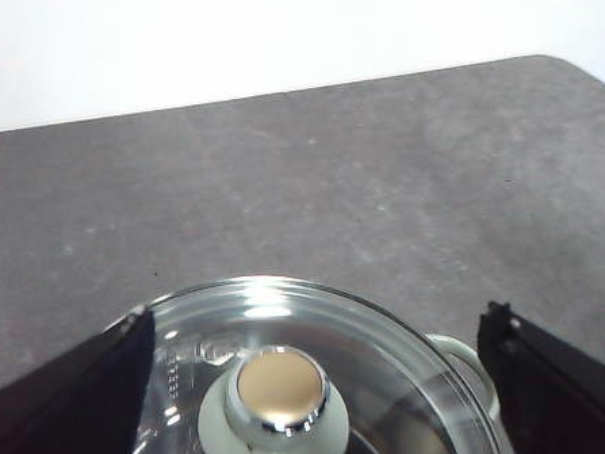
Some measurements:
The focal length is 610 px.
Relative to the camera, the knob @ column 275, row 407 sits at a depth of 25.9 cm.
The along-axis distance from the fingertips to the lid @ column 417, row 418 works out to 18.0 cm.
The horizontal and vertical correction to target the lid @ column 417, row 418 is 5.8 cm to the right and 17.4 cm down.
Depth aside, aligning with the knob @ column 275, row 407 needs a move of 1.8 cm to the left and 10.0 cm down.
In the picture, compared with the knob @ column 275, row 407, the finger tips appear higher.
